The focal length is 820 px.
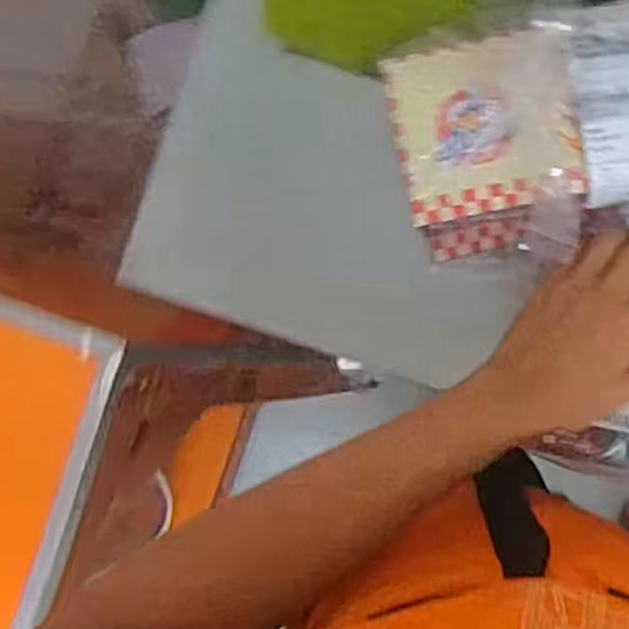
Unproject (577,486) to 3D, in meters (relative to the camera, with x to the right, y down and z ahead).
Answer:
(0.177, 0.117, 0.527)

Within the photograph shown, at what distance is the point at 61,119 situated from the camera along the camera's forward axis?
6.033 feet

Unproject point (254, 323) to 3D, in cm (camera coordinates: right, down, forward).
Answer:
(-5.0, 1.0, 78.5)

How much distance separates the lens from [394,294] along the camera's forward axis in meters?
0.899

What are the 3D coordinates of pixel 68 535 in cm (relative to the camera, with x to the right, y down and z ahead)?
(-18.6, 17.5, 68.9)

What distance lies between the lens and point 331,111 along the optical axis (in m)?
0.810

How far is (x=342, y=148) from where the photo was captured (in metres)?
0.830

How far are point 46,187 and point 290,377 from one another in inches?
39.64

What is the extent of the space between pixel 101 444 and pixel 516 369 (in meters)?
0.356

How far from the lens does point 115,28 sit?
1.865m

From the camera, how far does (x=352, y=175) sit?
844 millimetres

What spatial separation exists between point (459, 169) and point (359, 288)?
1.213ft

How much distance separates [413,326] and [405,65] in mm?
434

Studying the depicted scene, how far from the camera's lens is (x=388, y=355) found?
0.904m

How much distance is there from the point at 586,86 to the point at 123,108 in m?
1.554

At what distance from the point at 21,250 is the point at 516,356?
4.900ft

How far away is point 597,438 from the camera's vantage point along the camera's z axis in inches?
20.75

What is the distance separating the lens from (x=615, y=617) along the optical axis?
0.330 metres
